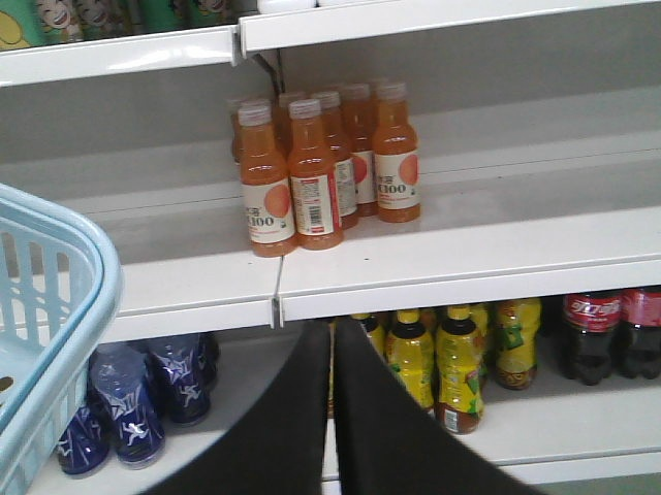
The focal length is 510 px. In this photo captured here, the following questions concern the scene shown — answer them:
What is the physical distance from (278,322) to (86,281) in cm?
33.2

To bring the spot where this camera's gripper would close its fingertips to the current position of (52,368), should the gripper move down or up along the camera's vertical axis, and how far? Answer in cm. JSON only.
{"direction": "down", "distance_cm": 3.0}

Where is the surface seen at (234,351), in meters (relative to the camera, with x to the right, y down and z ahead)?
(-0.184, 0.233, 1.008)

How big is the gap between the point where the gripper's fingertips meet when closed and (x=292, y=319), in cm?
48.9

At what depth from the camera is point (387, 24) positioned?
18.69 inches

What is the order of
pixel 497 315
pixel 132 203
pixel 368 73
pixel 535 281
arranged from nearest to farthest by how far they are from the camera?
pixel 535 281 < pixel 497 315 < pixel 368 73 < pixel 132 203

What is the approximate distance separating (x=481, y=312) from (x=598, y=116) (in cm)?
40.6

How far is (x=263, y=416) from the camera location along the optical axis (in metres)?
0.08

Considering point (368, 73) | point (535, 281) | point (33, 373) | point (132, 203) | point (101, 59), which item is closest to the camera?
point (33, 373)

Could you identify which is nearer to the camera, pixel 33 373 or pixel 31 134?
pixel 33 373

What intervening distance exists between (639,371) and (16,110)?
1085 mm

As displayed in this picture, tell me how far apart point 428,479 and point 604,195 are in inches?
31.78

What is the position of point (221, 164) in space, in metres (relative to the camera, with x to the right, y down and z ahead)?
(-0.186, -0.118, 0.889)

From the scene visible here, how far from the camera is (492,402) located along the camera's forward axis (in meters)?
0.81

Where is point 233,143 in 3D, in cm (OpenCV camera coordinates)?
(-14.3, -13.3, 77.1)

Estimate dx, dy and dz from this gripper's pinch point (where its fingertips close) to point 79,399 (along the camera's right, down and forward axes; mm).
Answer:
(-125, 54, 139)

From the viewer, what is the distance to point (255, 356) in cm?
98.7

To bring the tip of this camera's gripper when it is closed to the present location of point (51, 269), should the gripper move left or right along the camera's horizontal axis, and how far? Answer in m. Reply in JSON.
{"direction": "left", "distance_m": 0.163}

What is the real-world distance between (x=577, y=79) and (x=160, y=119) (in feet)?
2.26

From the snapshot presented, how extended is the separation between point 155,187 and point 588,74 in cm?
74.7

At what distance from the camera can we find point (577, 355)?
0.81 meters

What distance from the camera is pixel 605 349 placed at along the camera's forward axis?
2.590 ft

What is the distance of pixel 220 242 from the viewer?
0.76m

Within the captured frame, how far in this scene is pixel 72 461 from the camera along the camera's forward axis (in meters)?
0.75

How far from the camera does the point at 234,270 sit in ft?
2.21

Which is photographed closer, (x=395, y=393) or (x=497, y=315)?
(x=395, y=393)

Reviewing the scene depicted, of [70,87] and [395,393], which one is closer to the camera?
[395,393]
